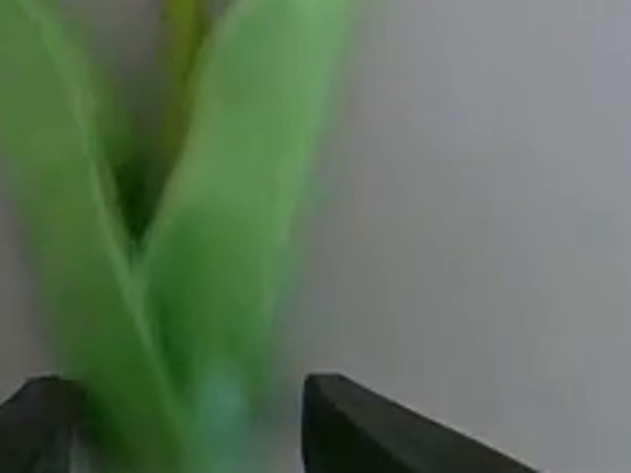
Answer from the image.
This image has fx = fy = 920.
Question: What depth would a depth sensor at the camera report for point (246, 161)?
A) 141 mm
B) 200 mm
C) 99 mm
Answer: C

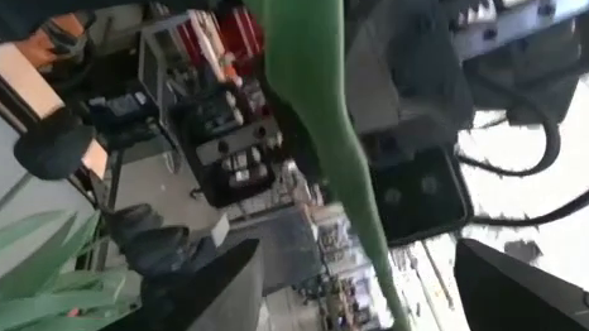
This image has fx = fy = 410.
Question: What depth would a depth sensor at the camera report for point (139, 315)?
A) 38 mm
B) 64 mm
C) 184 mm
D) 109 mm
Answer: B

